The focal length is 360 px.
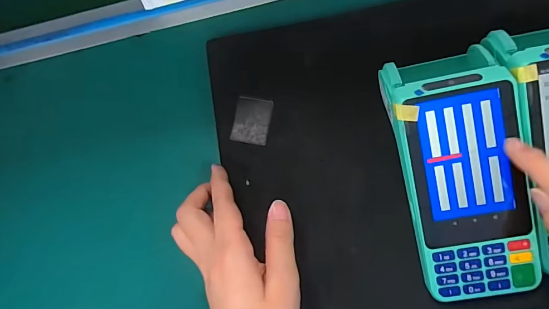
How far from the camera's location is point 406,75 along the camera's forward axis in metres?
0.248

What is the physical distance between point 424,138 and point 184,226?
0.587ft

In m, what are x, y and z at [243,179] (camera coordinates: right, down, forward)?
(-0.024, 0.021, 0.298)

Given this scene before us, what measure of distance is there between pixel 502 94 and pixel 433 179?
68 mm

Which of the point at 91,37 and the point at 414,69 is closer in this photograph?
the point at 414,69

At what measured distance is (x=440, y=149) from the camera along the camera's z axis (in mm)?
227

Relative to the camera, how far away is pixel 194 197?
0.920ft

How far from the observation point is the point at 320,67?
0.301m

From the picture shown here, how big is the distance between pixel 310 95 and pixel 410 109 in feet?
0.316

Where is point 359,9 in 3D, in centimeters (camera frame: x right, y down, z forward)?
(7.5, -12.7, 30.6)

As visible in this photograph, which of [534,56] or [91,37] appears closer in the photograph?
[534,56]

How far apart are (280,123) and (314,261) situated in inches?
4.46

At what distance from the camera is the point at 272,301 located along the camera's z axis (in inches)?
9.11

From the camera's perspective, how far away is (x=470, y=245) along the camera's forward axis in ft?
0.763

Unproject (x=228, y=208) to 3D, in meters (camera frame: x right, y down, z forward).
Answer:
(-0.032, 0.038, 0.261)

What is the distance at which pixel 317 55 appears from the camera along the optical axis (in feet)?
0.993

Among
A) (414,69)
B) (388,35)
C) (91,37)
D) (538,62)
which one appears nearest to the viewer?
(538,62)

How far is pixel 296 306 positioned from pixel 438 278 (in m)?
0.097

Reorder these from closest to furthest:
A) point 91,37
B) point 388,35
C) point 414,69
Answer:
point 414,69 → point 388,35 → point 91,37

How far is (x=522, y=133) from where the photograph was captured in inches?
8.59

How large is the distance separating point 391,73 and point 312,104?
7.2cm

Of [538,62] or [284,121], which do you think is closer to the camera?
[538,62]

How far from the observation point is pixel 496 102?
8.54 inches
